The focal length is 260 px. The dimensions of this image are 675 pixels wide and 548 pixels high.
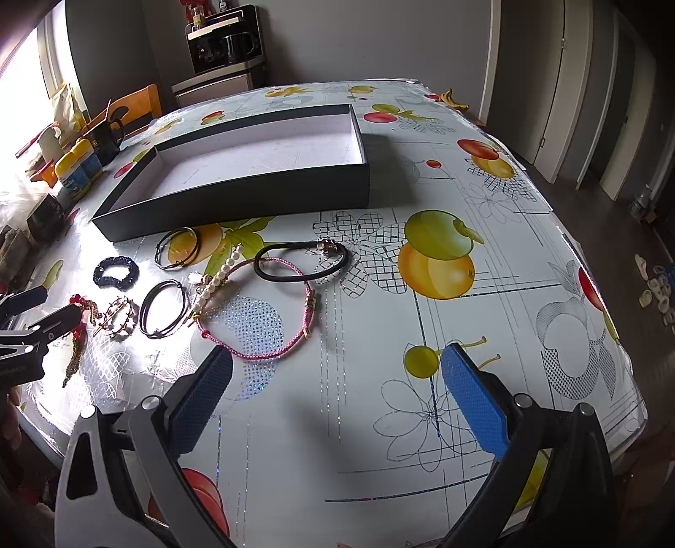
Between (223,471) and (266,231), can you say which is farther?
(266,231)

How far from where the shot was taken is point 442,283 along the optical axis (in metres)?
0.160

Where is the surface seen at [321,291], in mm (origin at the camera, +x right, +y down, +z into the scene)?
(-8, 9, 164)

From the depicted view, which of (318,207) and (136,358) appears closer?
(136,358)

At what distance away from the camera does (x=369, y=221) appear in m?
0.199

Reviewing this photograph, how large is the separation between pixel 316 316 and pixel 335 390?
46 mm

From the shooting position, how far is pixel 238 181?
0.179m

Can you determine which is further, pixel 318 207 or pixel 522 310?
pixel 318 207

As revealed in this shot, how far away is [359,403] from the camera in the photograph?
12.1cm

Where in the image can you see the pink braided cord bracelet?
(270,310)

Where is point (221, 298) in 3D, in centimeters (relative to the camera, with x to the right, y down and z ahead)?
(-7.7, 1.5, 16.5)

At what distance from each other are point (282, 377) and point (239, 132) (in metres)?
0.313

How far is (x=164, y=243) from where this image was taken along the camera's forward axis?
0.674 feet

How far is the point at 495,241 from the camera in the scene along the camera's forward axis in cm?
17.9

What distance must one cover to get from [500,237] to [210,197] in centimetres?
24.1

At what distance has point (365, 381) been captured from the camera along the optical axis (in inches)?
5.03

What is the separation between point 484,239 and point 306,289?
14.4 cm

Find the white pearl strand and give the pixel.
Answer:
(217, 283)

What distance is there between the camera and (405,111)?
0.364 metres
